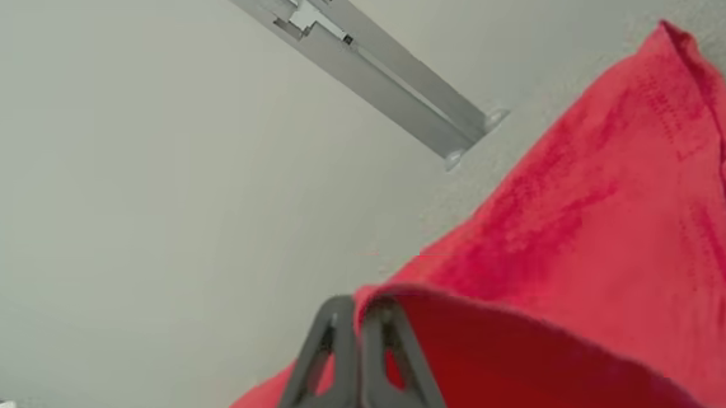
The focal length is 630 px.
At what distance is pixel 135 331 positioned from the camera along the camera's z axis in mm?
1050

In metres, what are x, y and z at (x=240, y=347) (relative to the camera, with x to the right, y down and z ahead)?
(-0.209, 0.248, 1.054)

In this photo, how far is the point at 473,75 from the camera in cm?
74.0

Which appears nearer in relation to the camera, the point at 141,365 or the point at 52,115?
the point at 52,115

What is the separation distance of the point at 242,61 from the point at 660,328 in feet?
2.056

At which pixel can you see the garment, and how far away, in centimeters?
[605,315], 23.4 centimeters

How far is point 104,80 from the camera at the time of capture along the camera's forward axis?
779 millimetres

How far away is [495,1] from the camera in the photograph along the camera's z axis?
68.8cm

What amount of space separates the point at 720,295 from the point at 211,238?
0.787 m

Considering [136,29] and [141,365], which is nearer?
[136,29]

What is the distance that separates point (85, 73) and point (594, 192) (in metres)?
0.683

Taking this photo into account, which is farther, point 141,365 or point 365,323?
point 141,365

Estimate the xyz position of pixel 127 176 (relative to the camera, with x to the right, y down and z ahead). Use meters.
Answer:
(-0.324, -0.038, 0.860)

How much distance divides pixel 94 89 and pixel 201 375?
56.1 cm

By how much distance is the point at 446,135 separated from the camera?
2.583 feet

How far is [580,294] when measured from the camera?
9.91 inches

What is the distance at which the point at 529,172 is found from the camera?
0.980ft

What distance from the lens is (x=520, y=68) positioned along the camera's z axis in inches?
28.72
